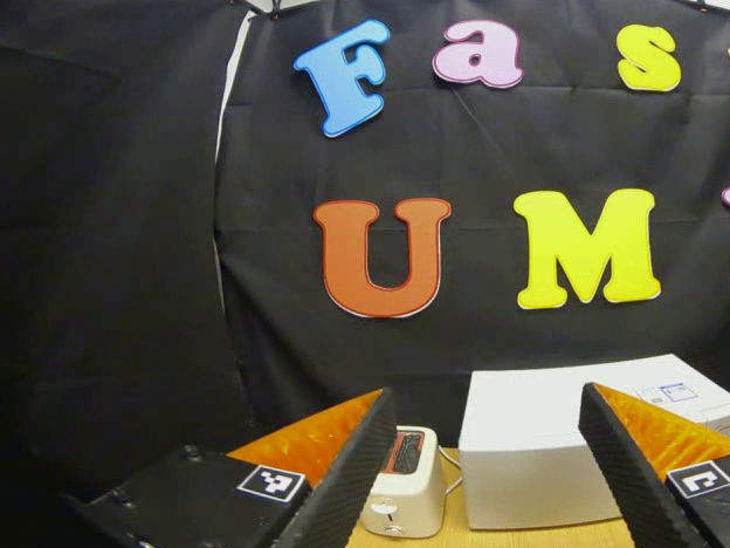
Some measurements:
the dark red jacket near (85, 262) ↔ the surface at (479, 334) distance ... not in this picture
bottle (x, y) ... can't see any bottle
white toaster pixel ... (407, 483)
